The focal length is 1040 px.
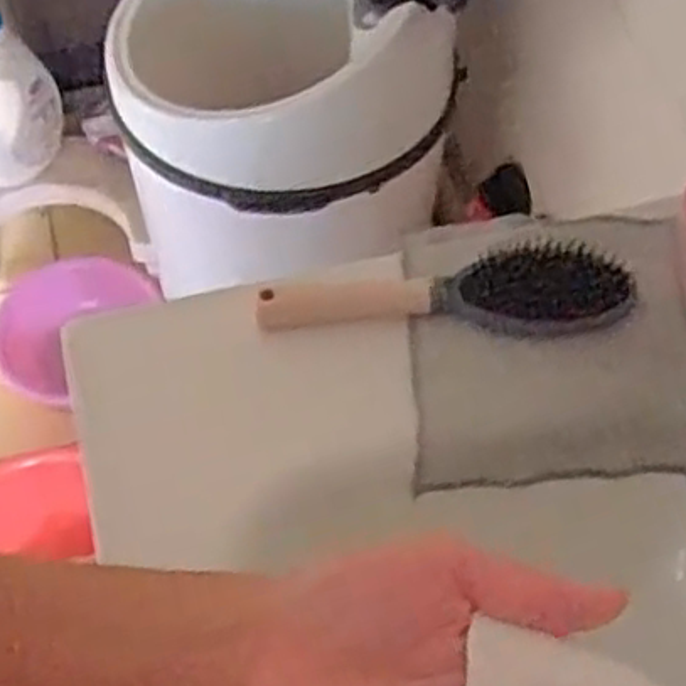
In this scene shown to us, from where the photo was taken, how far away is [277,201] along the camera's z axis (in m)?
1.098

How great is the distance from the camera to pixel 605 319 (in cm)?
63.4

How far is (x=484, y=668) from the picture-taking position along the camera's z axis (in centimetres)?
31.5

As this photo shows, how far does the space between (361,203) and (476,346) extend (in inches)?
20.42

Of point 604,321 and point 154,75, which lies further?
point 154,75

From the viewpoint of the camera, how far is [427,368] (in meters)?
0.617

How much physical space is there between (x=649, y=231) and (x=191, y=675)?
46.0cm

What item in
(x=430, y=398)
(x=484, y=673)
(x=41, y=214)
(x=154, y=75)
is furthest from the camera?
(x=41, y=214)

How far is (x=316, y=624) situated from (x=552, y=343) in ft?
1.161

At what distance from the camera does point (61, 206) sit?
157.8 cm

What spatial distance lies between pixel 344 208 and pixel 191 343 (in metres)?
0.512

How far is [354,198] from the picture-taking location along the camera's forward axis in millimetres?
1115

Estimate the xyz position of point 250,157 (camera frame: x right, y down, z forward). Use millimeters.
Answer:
(-94, -189, 1070)

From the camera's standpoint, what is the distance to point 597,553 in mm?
617

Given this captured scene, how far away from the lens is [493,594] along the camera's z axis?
0.315 metres

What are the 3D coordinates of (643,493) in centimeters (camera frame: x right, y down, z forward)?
(18.2, 9.1, 62.4)

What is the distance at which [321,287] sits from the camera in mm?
622

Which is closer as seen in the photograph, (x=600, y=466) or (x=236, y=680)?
(x=236, y=680)

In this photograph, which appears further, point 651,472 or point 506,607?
point 651,472

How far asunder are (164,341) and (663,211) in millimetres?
334

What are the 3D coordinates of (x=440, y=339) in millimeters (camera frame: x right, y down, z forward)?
(59, -2, 627)

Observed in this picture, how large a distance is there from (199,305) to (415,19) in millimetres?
561

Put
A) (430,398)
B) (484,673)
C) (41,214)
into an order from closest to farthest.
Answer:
(484,673) < (430,398) < (41,214)
